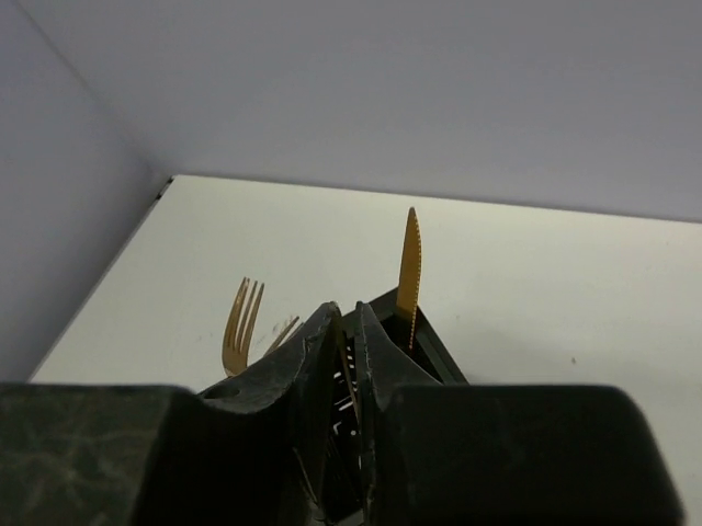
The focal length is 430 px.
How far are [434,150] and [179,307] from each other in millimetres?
299

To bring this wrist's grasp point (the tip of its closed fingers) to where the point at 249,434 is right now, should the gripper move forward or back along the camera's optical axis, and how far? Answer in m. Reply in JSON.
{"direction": "back", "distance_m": 0.092}

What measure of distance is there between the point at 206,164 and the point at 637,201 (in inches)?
18.74

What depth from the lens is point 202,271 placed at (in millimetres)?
463

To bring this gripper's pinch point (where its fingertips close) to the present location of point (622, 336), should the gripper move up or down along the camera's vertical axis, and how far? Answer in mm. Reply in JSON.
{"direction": "down", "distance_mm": 39}

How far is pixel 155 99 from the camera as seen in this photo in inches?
18.80

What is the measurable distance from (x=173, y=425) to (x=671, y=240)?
1.376ft

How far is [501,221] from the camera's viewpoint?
406 mm

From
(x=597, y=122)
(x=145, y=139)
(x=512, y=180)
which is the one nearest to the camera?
(x=597, y=122)

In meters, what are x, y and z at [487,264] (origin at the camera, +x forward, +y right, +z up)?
(0.384, 0.114, -0.003)

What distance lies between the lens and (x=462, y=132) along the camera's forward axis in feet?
1.215

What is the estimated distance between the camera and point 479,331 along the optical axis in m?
0.351

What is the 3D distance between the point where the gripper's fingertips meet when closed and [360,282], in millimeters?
256

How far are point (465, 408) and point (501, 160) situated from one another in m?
0.381

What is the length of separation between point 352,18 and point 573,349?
299 millimetres

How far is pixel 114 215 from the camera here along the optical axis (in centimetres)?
55.9

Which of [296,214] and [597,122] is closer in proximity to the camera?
[597,122]

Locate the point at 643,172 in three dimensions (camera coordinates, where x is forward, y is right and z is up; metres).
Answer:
(0.341, 0.226, 0.070)

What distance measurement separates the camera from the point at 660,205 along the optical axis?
1.177 feet

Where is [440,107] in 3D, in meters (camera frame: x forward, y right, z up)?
(0.357, 0.067, 0.127)

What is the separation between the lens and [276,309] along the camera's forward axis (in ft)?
1.348

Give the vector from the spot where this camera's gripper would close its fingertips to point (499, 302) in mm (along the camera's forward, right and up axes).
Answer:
(212, 122, -17)

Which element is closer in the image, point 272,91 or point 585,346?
point 585,346

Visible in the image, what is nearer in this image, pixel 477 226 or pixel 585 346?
pixel 585 346

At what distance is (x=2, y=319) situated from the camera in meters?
0.453

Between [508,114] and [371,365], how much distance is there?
311mm

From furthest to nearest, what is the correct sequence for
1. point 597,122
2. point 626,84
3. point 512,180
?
1. point 512,180
2. point 597,122
3. point 626,84
